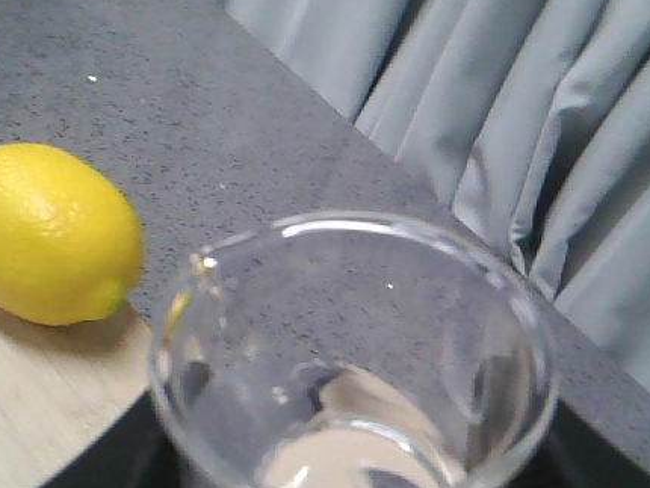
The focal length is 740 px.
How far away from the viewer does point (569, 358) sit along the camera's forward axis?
0.515m

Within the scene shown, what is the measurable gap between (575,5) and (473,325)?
0.447m

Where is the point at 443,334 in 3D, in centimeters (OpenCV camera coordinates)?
(1.7, 1.3, 10.8)

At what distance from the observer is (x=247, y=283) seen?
10.5 centimetres

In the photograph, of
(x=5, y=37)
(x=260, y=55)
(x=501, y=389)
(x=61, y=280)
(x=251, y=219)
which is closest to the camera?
(x=501, y=389)

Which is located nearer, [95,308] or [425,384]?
[425,384]

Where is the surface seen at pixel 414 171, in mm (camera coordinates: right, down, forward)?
(76, -61, 619)

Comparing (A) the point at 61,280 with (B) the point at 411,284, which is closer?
(B) the point at 411,284

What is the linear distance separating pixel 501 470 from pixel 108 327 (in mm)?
275

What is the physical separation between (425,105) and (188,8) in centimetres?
25.0

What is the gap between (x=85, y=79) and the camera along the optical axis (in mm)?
514

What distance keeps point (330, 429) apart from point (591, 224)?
44.7 centimetres

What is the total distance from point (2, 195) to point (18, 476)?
0.102 m

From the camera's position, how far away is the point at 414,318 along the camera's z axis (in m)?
0.109

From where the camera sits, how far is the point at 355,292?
11.0 centimetres

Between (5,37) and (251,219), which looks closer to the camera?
(251,219)

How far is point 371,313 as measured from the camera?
0.366ft

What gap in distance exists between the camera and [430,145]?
1.974ft

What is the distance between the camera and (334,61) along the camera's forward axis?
0.651m

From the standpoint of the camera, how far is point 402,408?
0.124m

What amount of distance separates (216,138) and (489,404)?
0.447 metres

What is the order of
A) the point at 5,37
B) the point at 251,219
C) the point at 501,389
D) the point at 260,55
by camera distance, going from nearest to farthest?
the point at 501,389
the point at 251,219
the point at 5,37
the point at 260,55

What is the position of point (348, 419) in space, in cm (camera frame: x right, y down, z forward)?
(0.4, 3.0, 12.8)
